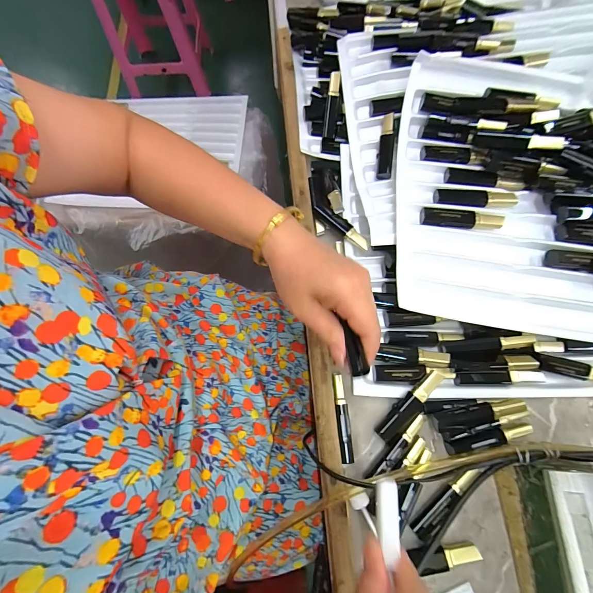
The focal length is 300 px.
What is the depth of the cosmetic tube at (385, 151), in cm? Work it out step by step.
Edges: (390, 113), (382, 180)
Actual size ≈ 8.5 cm
Apparent size = sqrt((390 - 382)^2 + (180 - 113)^2) = 67 px
Depth = focal length * actual size / apparent size = 300 * 8.5 / 67 = 38.1 cm
